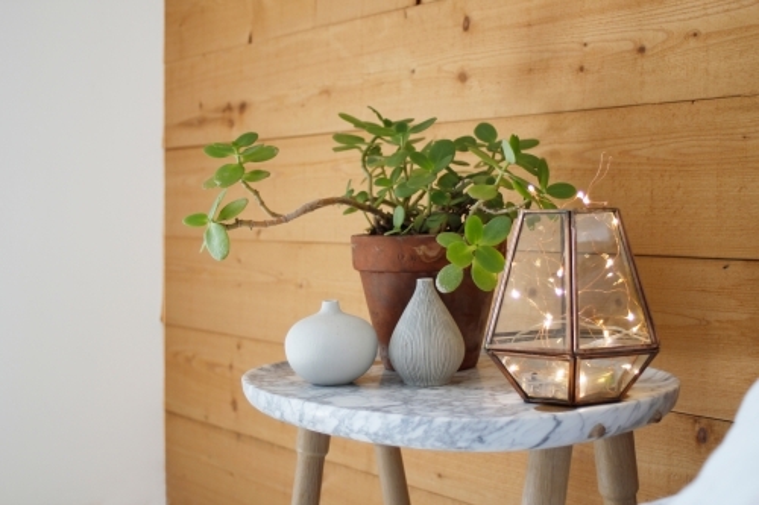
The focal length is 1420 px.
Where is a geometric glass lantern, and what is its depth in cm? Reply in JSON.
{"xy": [571, 310], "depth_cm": 126.4}
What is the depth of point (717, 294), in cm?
145.3
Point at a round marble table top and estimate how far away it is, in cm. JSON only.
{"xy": [450, 408], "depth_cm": 125.8}
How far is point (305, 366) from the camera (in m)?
1.371
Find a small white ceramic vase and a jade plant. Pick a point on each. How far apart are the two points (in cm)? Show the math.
Small white ceramic vase: pixel (427, 340), depth ≈ 135.6 cm
Jade plant: pixel (406, 190), depth ≈ 142.0 cm
Difference across the image ≈ 14.8 cm
Depth difference = 142.0 - 135.6 = 6.4 cm
Distance = √(difference across the image² + depth difference²) = √(14.8² + 6.4²) = 16.1 cm
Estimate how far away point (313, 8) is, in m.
1.940
